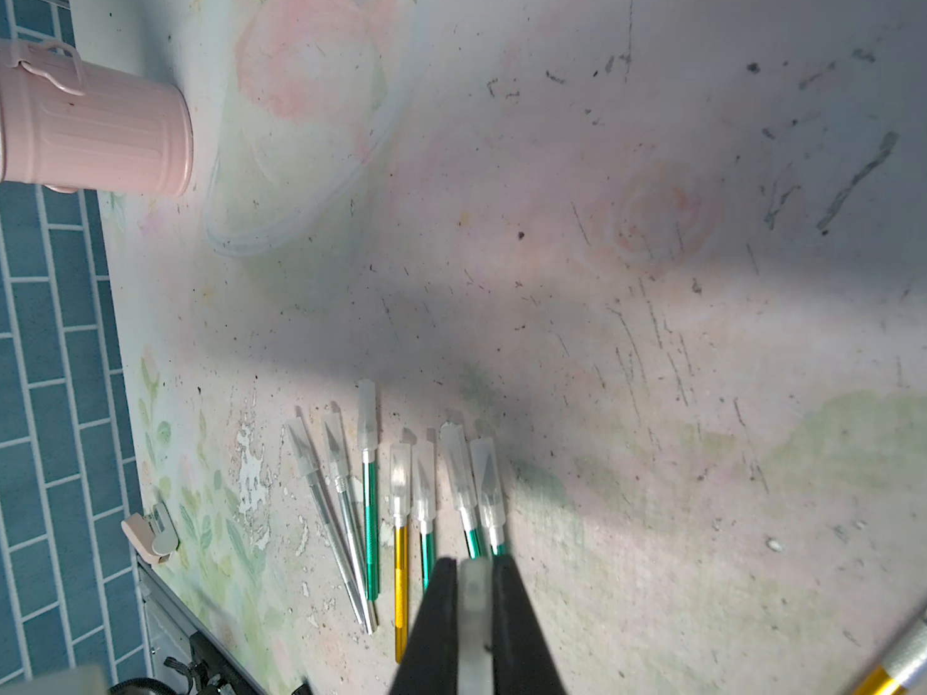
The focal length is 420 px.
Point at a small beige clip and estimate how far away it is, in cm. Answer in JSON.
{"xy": [150, 531], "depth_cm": 51.0}
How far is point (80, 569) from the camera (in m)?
0.588
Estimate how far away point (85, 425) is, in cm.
58.3
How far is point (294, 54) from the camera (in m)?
0.270
